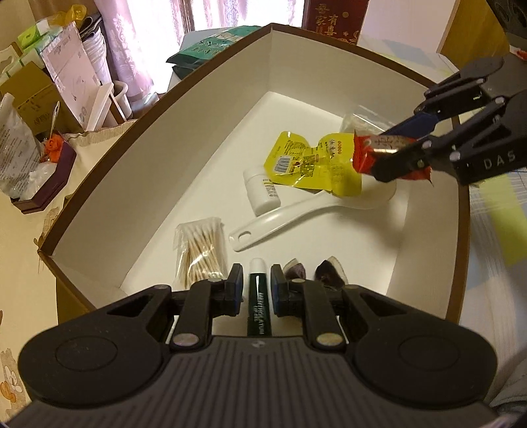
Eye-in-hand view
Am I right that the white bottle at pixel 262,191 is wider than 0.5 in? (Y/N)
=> Y.
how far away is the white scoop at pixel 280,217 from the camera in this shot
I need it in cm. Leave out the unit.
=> 23.1
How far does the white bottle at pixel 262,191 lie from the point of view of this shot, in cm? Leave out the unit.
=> 23.5
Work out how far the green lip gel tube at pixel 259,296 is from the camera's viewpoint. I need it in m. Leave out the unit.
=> 0.197
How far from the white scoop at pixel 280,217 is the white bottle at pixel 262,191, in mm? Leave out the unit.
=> 30
